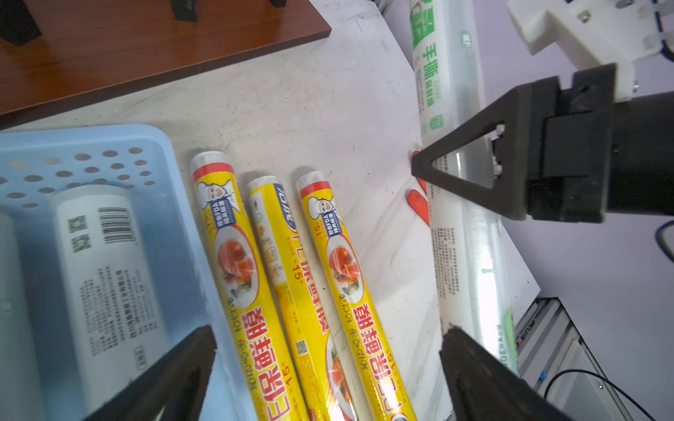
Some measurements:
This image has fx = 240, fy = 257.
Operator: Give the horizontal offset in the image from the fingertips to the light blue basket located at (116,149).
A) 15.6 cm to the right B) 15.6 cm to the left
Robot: B)
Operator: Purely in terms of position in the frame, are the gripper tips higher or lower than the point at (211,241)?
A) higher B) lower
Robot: B)
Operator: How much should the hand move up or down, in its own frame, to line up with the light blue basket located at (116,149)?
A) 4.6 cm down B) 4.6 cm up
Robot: B)
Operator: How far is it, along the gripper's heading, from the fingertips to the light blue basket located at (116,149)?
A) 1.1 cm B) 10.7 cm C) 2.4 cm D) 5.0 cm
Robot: B)
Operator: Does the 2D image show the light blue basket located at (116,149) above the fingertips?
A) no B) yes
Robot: B)
